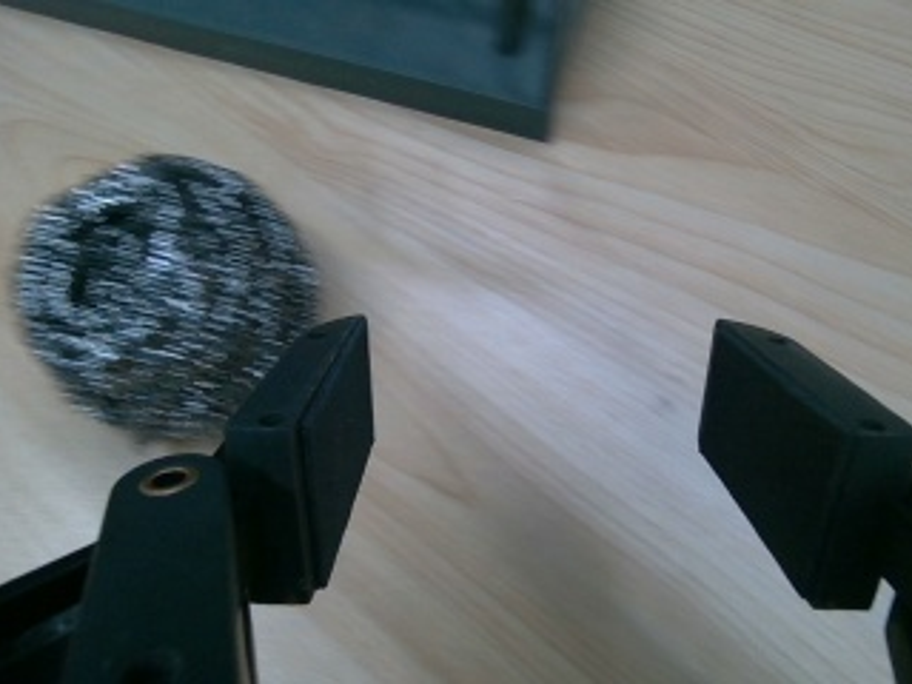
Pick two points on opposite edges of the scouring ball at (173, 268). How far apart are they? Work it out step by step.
Real size ≈ 6.2 cm
Edge pixels: (67, 392), (248, 183)
Size in the image = √((248 − 67)² + (392 − 183)²) = 276 px
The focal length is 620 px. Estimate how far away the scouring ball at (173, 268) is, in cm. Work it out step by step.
Distance from the camera = focal length × real size / size in the image = 620 × 6.2 / 276 = 13.9 cm
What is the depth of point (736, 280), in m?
0.173
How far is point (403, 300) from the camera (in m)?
0.173
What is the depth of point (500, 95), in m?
0.189
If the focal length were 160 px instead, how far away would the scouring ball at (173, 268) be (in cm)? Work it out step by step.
Distance from the camera = focal length × real size / size in the image = 160 × 6.2 / 276 = 3.6 cm
